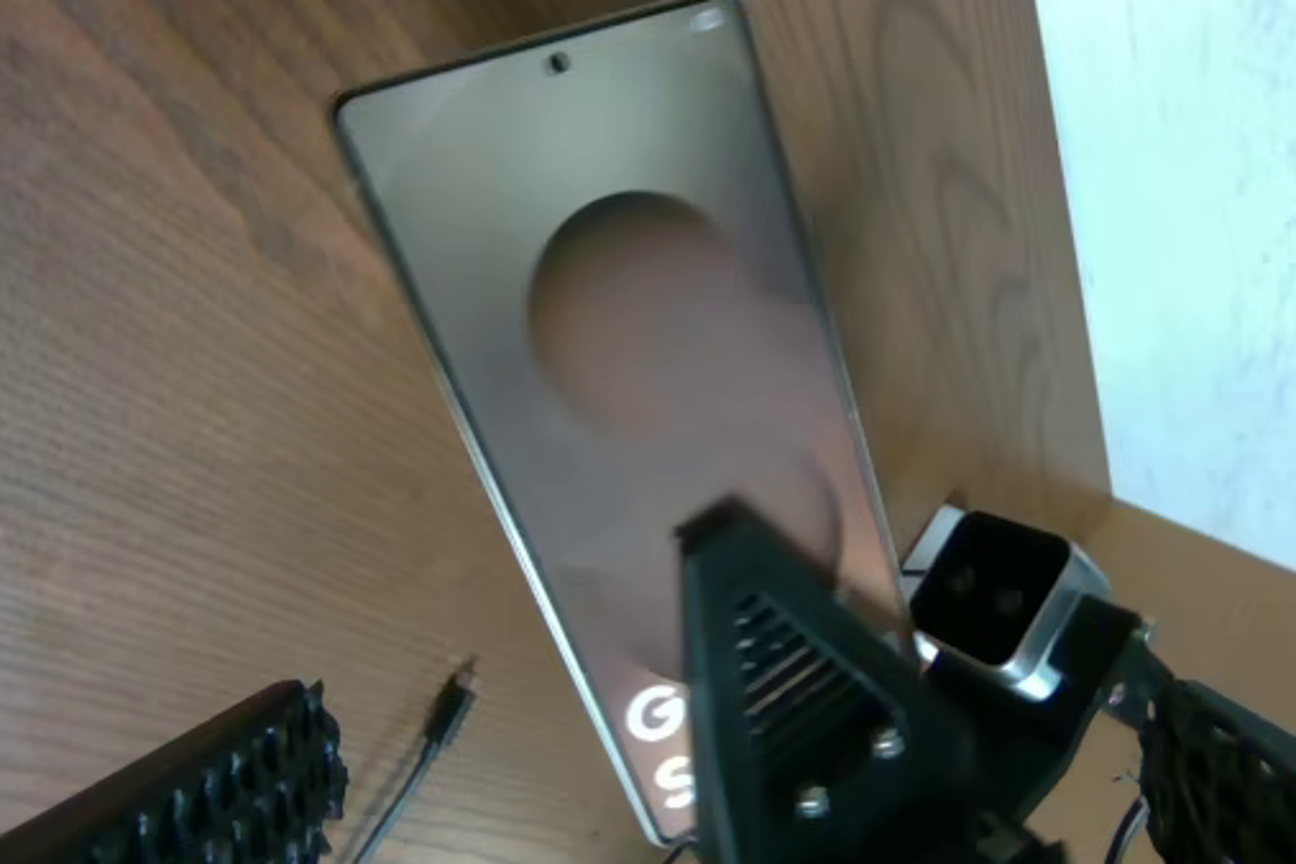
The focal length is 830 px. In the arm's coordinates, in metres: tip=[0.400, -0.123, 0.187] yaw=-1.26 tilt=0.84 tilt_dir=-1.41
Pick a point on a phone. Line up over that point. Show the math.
Phone: pixel (604, 361)
Spot straight below the gripper: (155, 283)
Error right in the picture ≈ 0.038 m
Error up in the picture ≈ 0.009 m (measured in the arm's xy plane; from this camera angle, the point appears below the landing spot)
Picture right, in the arm's axes = (cos(yaw), sin(yaw)) = (cos(-1.26), sin(-1.26)) = (0.306, -0.952)
Picture up, in the arm's axes = (-sin(yaw), cos(yaw)) = (0.952, 0.306)
Move = error right * picture right + error up * picture up = 0.038 * (0.306, -0.952) + 0.009 * (0.952, 0.306) = (0.020, -0.033) m
Goal = tip + move = (0.400, -0.123) + (0.020, -0.033) = (0.420, -0.156) m
Length of the move = sqrt(0.020^2 + (-0.033)^2) = 0.039 m
Lined up before moving (within 0.02 m)? 0.039 >= 0.02, so no
